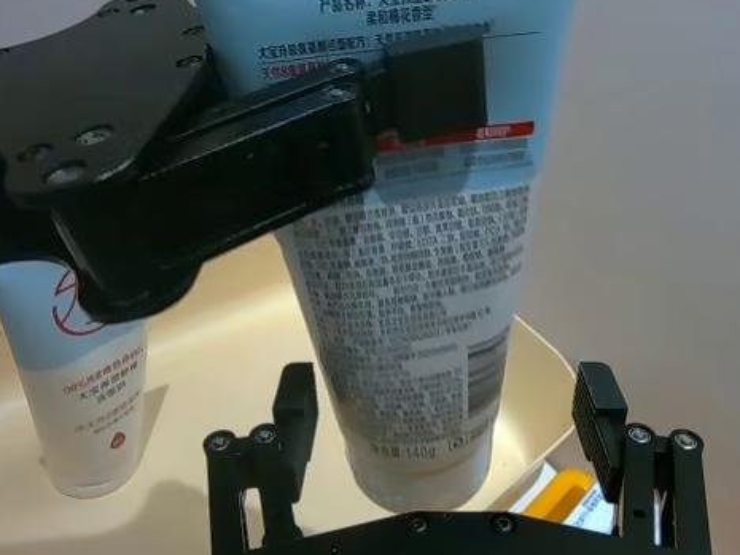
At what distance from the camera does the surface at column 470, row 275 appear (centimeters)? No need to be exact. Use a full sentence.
From where the picture was taken, the surface at column 470, row 275 is about 15 cm away.

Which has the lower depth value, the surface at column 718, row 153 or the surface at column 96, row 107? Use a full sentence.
Of the two, the surface at column 718, row 153 and the surface at column 96, row 107, the one nearest the camera is the surface at column 96, row 107.

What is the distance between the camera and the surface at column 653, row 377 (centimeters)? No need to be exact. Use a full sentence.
The distance from the camera to the surface at column 653, row 377 comes out to 37 cm.

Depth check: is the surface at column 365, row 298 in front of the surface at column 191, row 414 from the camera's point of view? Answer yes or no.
Yes.

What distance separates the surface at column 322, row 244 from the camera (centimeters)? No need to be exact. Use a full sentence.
The estimated depth of the surface at column 322, row 244 from the camera is 13 cm.

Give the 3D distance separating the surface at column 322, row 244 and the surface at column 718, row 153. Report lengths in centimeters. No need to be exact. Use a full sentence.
A straight line from the surface at column 322, row 244 to the surface at column 718, row 153 would be 25 cm long.

